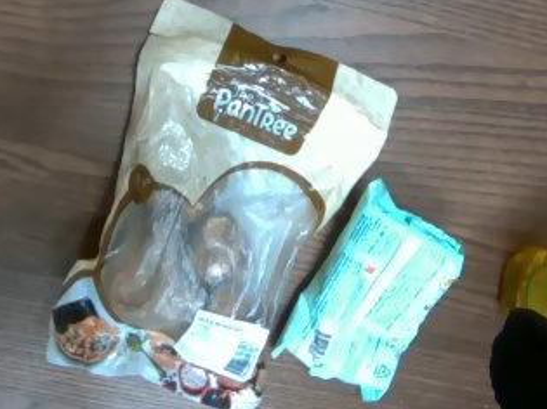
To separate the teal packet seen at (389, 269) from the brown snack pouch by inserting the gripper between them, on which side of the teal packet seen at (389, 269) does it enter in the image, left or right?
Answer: Left.
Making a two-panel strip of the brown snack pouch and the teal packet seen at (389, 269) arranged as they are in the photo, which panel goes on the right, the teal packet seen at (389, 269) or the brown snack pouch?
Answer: The teal packet.
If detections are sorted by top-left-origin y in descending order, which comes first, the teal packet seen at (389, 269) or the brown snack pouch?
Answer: The teal packet.
